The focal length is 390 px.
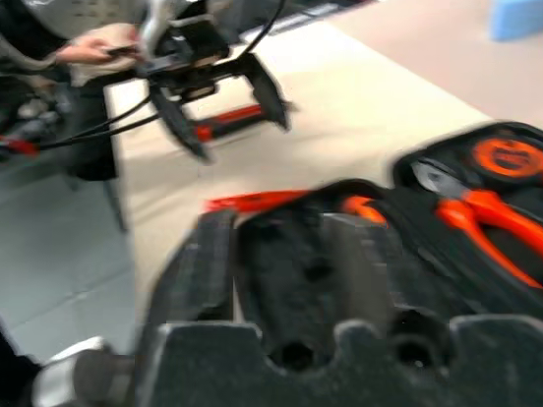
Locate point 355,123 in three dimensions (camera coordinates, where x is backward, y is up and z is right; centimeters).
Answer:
(-45.3, 9.2, 9.6)

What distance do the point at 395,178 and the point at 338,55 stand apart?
0.340 meters

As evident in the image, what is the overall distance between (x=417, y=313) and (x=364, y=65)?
54.7 cm

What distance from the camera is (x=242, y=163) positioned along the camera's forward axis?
44.0cm

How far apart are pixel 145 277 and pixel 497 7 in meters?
0.535

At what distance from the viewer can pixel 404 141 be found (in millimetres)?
407

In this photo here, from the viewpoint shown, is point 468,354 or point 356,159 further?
point 356,159

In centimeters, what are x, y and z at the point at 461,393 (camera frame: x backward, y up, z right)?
(-5.1, -2.5, 2.5)

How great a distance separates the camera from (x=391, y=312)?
74mm

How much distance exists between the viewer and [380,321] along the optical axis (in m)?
0.076

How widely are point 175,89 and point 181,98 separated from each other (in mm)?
10

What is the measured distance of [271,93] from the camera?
1.121 ft

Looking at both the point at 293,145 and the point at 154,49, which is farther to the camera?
the point at 293,145

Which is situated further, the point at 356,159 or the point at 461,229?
the point at 356,159

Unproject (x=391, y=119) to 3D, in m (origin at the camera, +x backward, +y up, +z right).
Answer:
(-0.442, 0.094, 0.133)

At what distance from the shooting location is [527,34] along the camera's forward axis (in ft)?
1.716

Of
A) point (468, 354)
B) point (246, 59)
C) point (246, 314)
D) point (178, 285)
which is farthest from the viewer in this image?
point (246, 59)

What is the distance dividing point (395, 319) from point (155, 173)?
1.397 feet

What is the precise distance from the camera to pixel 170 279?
8.0cm

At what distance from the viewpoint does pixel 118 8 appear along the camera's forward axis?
31.5 centimetres

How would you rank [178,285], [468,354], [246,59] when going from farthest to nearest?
[246,59] → [178,285] → [468,354]

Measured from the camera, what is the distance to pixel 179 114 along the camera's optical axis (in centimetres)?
28.5

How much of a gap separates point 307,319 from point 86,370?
24.6 cm
